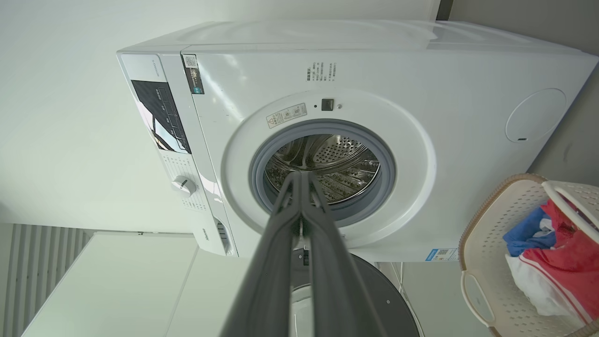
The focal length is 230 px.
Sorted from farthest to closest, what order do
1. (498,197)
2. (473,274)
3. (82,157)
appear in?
1. (82,157)
2. (473,274)
3. (498,197)

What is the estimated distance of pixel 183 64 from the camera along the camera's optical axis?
14.87 inches

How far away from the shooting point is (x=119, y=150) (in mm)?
1235

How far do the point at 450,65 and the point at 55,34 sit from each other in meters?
1.39

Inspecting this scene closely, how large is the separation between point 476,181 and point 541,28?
0.37m

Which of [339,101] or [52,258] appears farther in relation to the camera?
[52,258]

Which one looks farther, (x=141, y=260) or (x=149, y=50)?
(x=141, y=260)

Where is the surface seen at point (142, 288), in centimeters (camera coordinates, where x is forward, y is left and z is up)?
(134.6, 92.2, -72.9)

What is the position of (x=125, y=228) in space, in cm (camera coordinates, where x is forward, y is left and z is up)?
(166.4, 125.6, -45.8)

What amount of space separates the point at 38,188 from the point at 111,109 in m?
0.97

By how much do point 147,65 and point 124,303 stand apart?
1.49 m

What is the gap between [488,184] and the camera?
508 millimetres

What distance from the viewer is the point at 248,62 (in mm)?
366

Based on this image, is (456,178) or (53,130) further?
(53,130)

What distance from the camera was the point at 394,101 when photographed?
1.307 feet

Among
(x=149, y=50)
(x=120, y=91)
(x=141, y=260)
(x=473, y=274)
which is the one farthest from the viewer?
(x=141, y=260)

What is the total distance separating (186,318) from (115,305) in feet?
1.45

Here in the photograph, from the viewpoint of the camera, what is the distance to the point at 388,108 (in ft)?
1.39

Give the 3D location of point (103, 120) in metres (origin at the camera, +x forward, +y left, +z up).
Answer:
(1.132, 0.967, 0.224)

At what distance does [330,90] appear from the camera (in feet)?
1.32

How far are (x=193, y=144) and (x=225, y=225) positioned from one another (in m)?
0.27

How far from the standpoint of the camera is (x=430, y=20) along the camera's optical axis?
0.82 m

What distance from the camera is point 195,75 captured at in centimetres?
38.7
